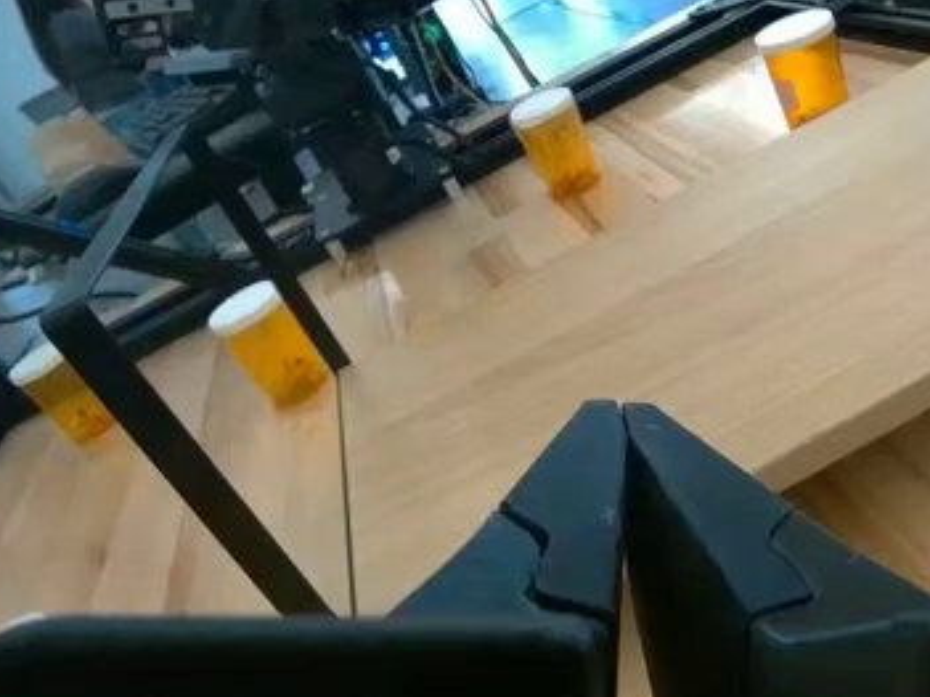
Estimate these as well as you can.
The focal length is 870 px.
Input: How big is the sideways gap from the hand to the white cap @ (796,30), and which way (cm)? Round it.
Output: Probably 13 cm to the right.
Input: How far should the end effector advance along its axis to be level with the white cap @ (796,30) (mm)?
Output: Roughly 425 mm ahead of the tips.
